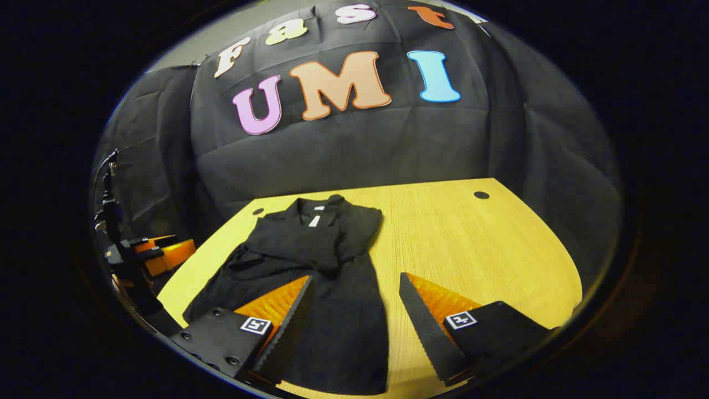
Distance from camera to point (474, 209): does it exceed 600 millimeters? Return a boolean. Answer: False
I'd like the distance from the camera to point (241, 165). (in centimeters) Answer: 79.1
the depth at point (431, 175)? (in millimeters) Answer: 675
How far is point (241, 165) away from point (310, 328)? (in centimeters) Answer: 90.5
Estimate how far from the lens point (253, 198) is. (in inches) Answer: 35.0
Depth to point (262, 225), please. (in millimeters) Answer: 563
